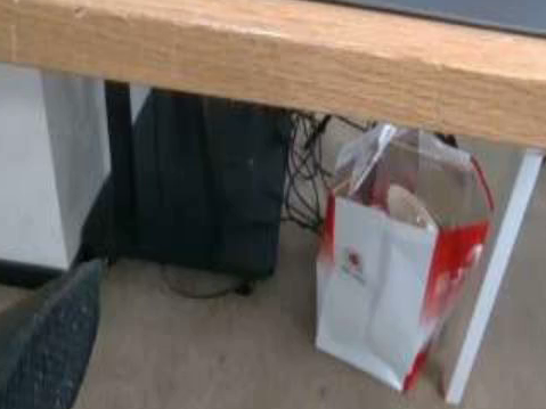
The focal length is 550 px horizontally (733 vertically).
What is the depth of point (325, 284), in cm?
113.2
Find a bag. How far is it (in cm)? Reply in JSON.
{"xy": [412, 203], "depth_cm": 104.6}
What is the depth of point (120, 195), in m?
1.299
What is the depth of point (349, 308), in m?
1.127
